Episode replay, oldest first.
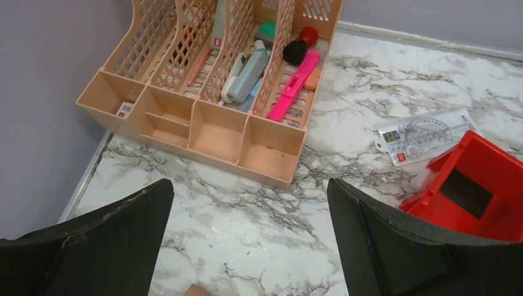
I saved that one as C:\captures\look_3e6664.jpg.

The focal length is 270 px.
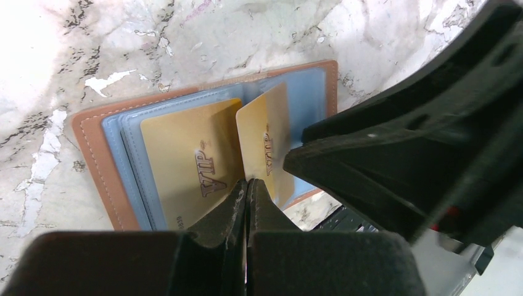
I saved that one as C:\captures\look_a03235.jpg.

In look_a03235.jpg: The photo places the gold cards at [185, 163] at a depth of 134 millimeters.
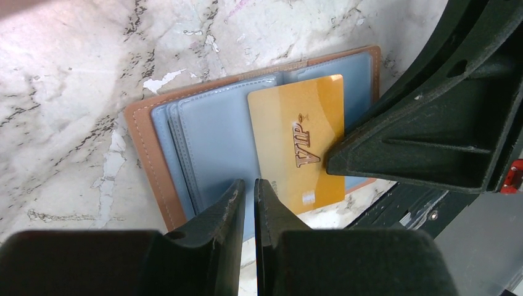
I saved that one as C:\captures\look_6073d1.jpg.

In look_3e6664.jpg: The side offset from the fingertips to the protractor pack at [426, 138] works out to 286 millimeters to the right.
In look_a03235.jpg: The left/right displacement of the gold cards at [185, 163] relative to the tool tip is 32 millimeters to the left.
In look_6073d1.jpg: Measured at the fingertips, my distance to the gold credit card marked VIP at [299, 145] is 37 millimeters.
